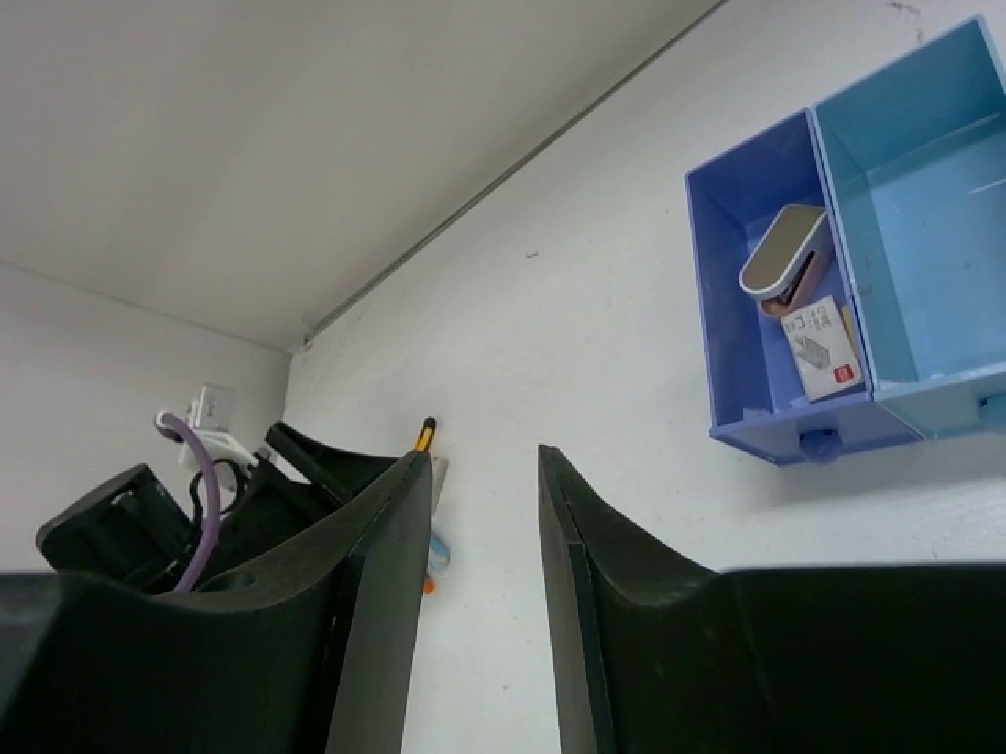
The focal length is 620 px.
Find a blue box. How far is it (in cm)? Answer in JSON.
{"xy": [914, 137], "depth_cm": 33.0}
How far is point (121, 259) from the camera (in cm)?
79.9
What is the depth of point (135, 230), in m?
0.753
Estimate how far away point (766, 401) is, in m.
0.348
